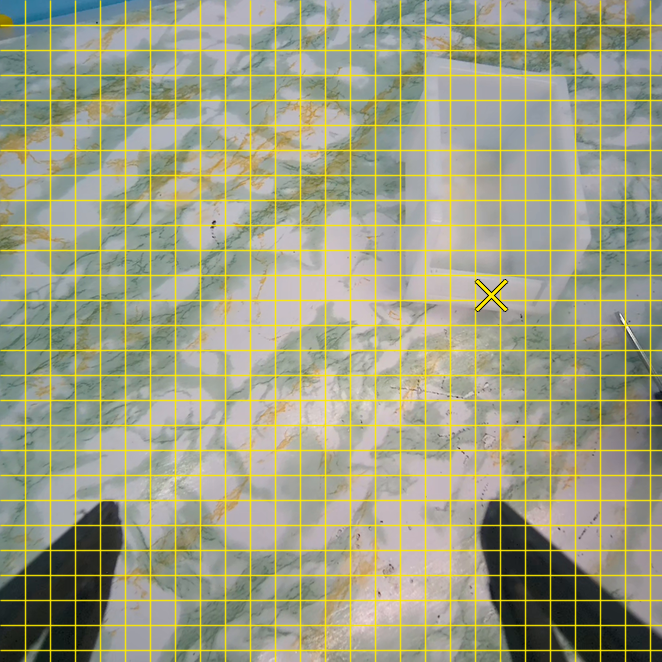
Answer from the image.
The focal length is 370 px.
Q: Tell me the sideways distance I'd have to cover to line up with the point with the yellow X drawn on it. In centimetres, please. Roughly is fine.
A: 16 centimeters to the right.
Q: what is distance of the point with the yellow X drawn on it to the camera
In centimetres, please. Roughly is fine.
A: 30 centimeters.
